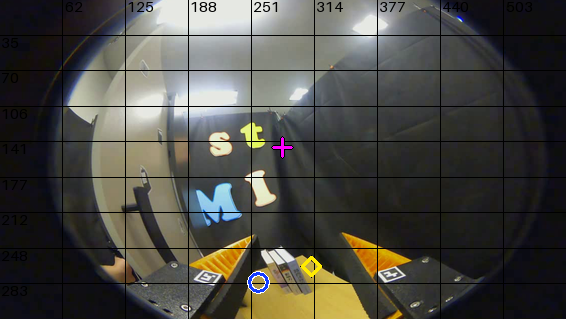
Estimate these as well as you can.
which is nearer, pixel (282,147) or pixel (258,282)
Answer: pixel (258,282)
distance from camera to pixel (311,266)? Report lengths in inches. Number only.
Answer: 25.5
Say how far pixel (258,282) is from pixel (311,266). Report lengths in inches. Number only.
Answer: 11.4
